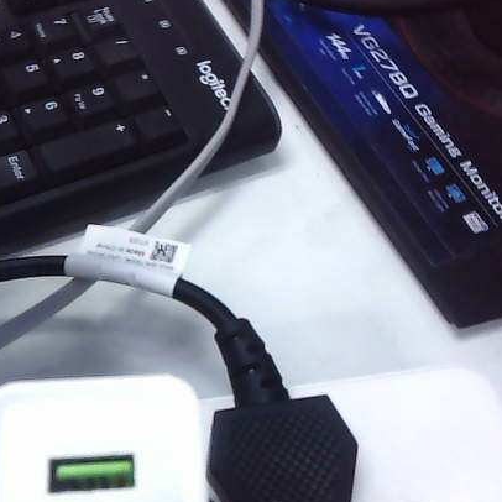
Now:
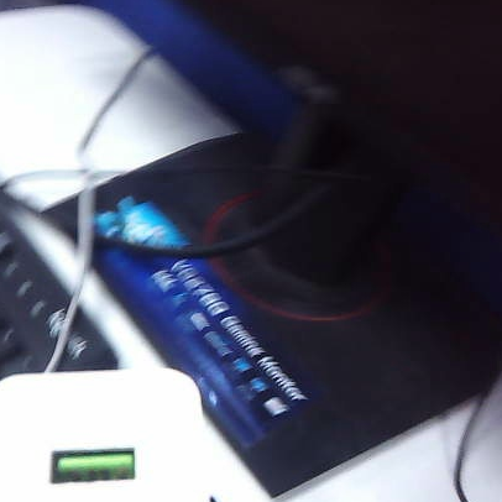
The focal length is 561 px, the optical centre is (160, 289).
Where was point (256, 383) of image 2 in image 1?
[453, 191]
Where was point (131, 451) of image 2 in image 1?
moved
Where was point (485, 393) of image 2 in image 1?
out of view
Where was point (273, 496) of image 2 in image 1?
[459, 327]
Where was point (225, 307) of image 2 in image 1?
[414, 93]
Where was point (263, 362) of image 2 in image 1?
[463, 168]
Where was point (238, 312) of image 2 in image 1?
[430, 101]
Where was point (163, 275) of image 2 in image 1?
[339, 40]
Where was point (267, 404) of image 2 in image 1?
[466, 219]
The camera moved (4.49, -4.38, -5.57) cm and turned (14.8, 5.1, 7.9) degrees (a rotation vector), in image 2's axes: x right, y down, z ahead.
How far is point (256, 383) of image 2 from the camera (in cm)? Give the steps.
In image 1: (453, 191)
Lens distortion: small
Corrected for the turn = (453, 191) rotated by (-14.8, -5.1, -7.9) degrees = (382, 304)
Parallax in x = 382 − 256 = 126 px
Pixels from centre = 382 − 160 = 222 px
Depth = (focal length × move right − pixels from centre × move ahead) ÷ parallax = (561 × 4.49 − 222 × (-5.57)) ÷ 126 = (2518.89 − (-1236.54)) ÷ 126 = 3755.43 ÷ 126 = 29.8 cm
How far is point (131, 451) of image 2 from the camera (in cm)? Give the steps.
In image 1: it moved, so can't triangulate
Depth by eye ≈ 8.6 cm
